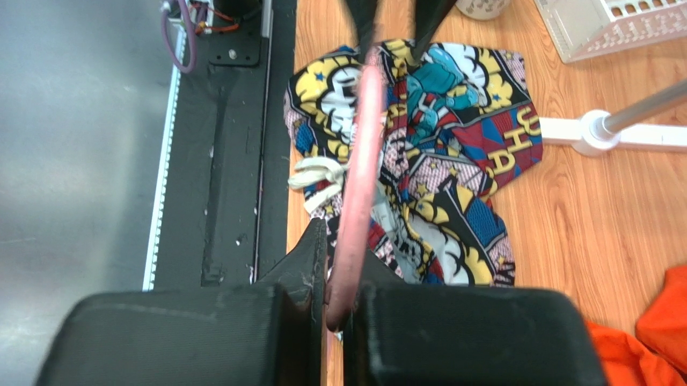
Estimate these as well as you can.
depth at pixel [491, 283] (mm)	383
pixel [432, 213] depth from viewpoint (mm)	400
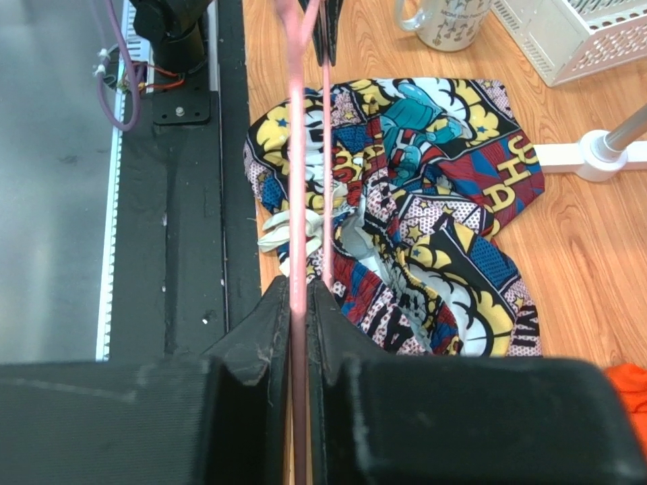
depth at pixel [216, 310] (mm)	447
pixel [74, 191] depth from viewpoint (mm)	483
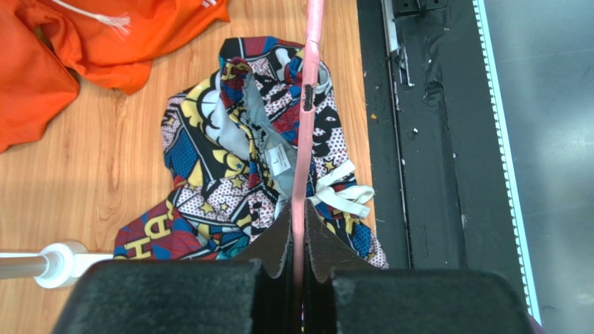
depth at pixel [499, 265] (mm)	338
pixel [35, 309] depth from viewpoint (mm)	405
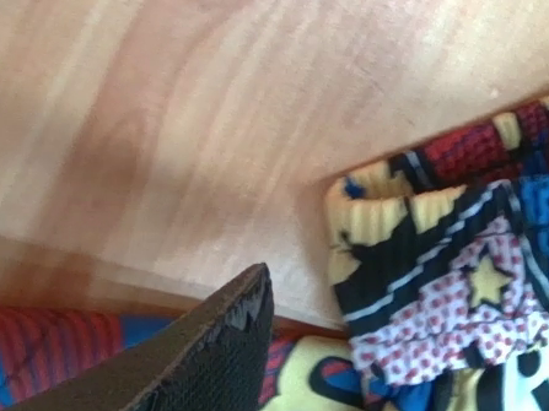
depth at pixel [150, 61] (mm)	152
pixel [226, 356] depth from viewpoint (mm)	116
